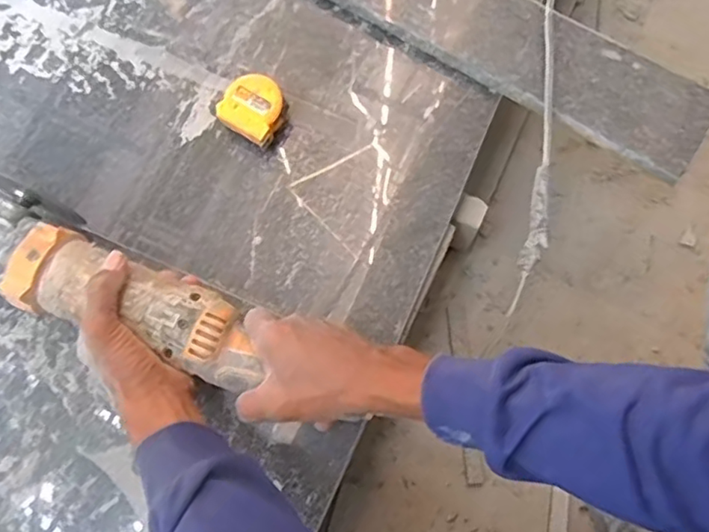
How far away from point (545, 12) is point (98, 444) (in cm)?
57.8

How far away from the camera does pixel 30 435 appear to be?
51.5 centimetres

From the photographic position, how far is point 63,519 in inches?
19.50

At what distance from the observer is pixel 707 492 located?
0.318 meters

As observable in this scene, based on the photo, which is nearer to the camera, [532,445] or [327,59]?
[532,445]

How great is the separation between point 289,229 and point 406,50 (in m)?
0.224

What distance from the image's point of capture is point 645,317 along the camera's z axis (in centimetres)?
69.7

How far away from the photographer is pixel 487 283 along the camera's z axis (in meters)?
0.706

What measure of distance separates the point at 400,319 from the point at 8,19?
50.4 centimetres

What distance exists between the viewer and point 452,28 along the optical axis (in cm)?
58.6

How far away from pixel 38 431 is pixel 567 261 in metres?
0.586

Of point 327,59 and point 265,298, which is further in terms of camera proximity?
point 327,59

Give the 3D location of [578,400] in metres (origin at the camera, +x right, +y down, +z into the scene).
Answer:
(0.129, 0.078, 0.345)

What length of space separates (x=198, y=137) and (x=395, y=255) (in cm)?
22.4

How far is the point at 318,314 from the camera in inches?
21.28

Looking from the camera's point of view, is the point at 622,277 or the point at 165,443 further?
the point at 622,277

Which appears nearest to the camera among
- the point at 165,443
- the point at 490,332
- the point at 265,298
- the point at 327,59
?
the point at 165,443

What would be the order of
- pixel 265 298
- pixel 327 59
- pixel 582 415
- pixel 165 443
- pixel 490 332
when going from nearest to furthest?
pixel 582 415, pixel 165 443, pixel 265 298, pixel 327 59, pixel 490 332

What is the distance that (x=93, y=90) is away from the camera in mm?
596

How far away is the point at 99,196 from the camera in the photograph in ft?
1.868

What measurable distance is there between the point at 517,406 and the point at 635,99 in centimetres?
36.0

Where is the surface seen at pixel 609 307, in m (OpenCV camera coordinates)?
(0.301, 0.049, 0.704)

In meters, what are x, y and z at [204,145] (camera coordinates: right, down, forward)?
(-0.146, -0.118, 0.581)
